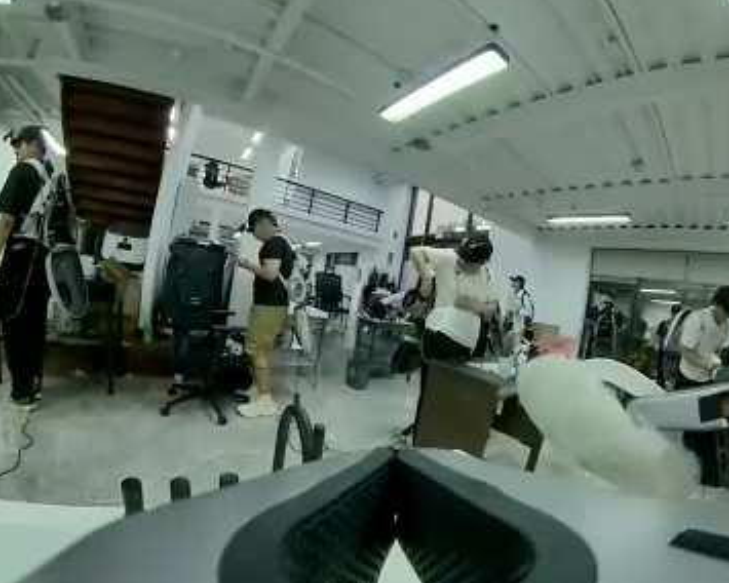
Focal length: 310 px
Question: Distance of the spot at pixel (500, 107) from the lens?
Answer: Approximately 241.9 centimeters.

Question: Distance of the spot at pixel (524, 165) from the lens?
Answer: Approximately 336.4 centimeters.

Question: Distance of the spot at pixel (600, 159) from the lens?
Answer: Approximately 270.9 centimeters.

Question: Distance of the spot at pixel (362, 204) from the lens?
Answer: Approximately 556.7 centimeters.

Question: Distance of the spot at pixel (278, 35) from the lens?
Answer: Approximately 180.4 centimeters.

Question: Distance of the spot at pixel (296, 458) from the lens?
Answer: Approximately 172.3 centimeters.

